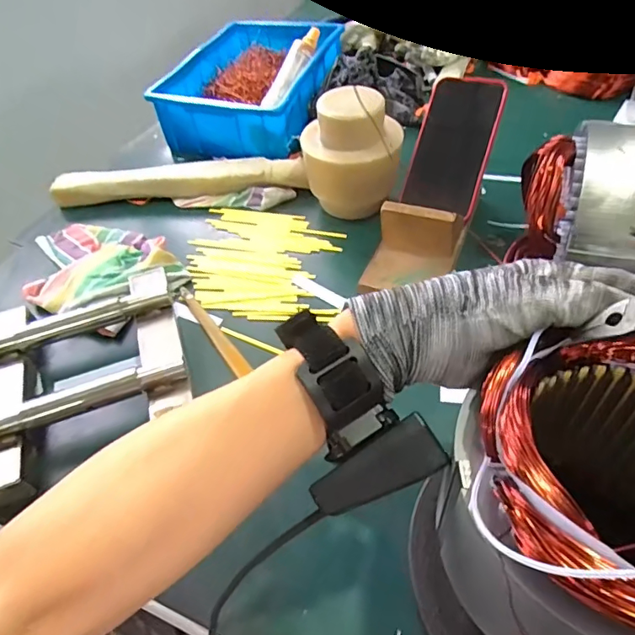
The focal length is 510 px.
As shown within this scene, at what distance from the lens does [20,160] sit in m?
1.40

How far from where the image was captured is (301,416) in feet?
0.82

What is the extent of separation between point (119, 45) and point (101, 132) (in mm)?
257

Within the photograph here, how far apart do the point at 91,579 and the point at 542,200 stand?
392 mm

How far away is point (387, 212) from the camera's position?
512mm

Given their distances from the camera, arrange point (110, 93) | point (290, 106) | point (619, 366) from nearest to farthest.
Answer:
point (619, 366), point (290, 106), point (110, 93)

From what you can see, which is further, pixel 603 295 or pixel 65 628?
pixel 603 295

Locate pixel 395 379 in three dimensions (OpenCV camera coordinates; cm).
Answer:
(4.1, 3.2, 26.5)

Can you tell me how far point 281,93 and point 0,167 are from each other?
1.05 metres

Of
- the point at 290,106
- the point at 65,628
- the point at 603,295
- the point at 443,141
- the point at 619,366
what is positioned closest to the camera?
the point at 65,628

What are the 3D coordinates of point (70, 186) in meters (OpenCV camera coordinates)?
(-0.312, -0.165, 0.642)

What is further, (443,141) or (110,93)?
(110,93)

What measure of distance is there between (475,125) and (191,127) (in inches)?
14.73

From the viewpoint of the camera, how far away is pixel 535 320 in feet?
0.79

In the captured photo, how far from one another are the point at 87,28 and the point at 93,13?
39 mm

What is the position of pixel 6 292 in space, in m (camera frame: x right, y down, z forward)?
(-0.348, -0.028, 0.569)

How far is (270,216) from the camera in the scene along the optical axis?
62.3cm

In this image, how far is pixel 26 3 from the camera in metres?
1.18

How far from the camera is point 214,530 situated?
0.24 meters

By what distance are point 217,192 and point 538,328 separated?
492mm

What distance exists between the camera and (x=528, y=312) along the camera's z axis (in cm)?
24.1

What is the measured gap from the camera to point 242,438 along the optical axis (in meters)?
0.24
